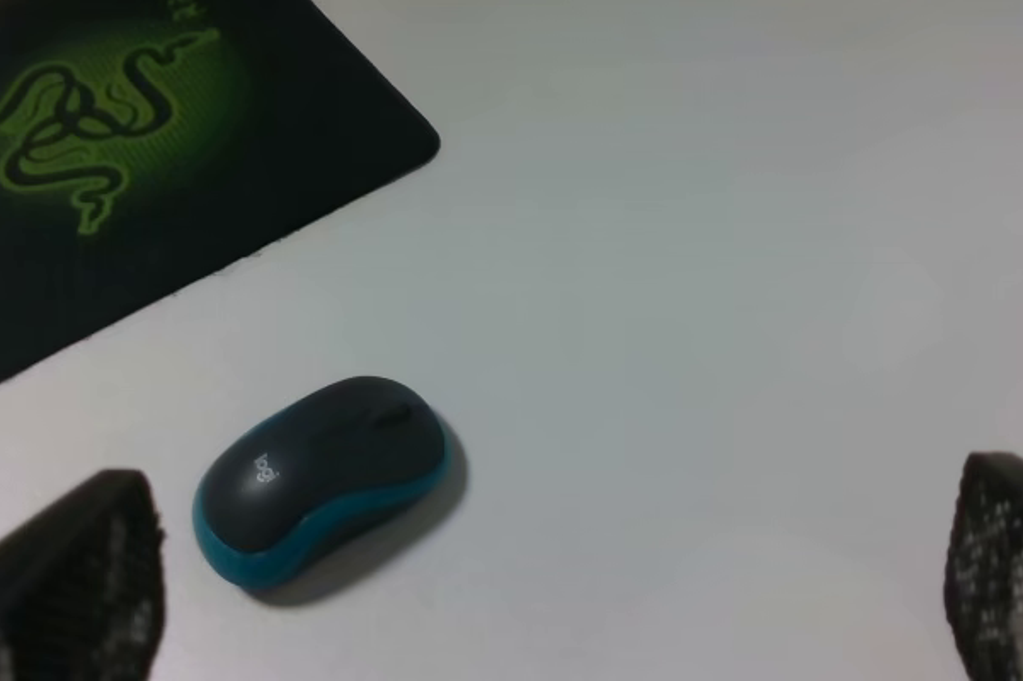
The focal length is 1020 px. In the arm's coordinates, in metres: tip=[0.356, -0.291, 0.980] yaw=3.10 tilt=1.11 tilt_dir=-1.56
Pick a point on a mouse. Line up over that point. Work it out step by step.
Mouse: at (325, 499)
Going straight down, the gripper lands: below the image
Gap right in the image ~ -0.091 m
Gap up in the image ~ 0.126 m
Image right, in the arm's axes = (cos(yaw), sin(yaw)) = (cos(3.10), sin(3.10)) = (-0.999, 0.042)
Image up, in the arm's axes = (-sin(yaw), cos(yaw)) = (-0.042, -0.999)
Move = gap right * image right + gap up * image up = -0.091 * (-0.999, 0.042) + 0.126 * (-0.042, -0.999) = (0.086, -0.130) m
Goal = tip + move = (0.356, -0.291) + (0.086, -0.130) = (0.442, -0.421) m
Length of the move = sqrt(0.086**2 + (-0.130)**2) = 0.156 m
Already lined up (within 0.02 m)? 0.156 >= 0.02, so no
